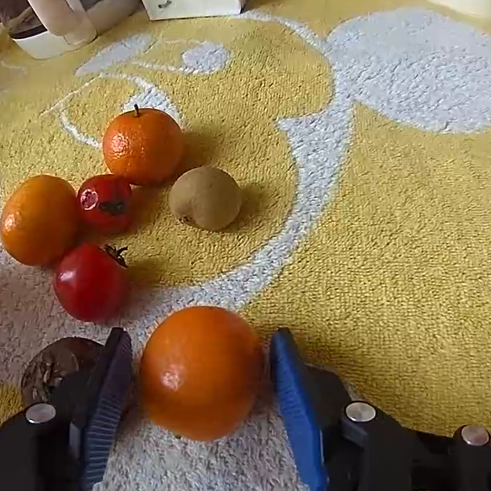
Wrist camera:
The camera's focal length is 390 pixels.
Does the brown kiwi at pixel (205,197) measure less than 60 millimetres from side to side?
yes
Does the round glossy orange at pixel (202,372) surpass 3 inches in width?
no
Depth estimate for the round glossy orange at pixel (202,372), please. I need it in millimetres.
102 millimetres
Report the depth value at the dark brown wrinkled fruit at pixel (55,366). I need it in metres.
0.124 metres
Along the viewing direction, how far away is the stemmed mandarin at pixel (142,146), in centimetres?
17.5 centimetres
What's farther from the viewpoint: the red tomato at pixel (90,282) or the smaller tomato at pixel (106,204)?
the smaller tomato
